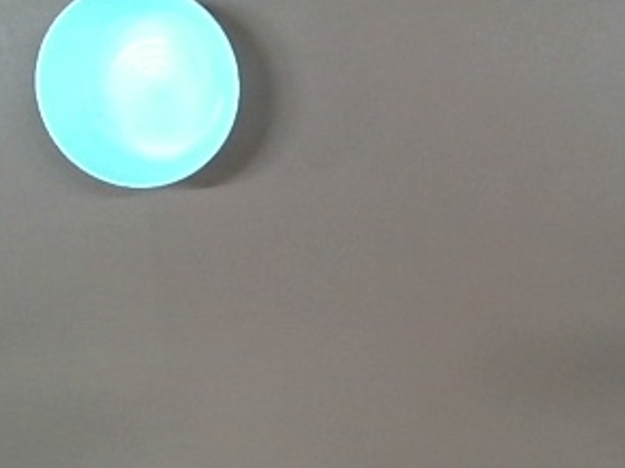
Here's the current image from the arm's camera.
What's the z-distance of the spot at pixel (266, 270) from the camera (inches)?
21.4 in

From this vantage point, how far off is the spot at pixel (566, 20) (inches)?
19.7 in

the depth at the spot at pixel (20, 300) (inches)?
22.1 in

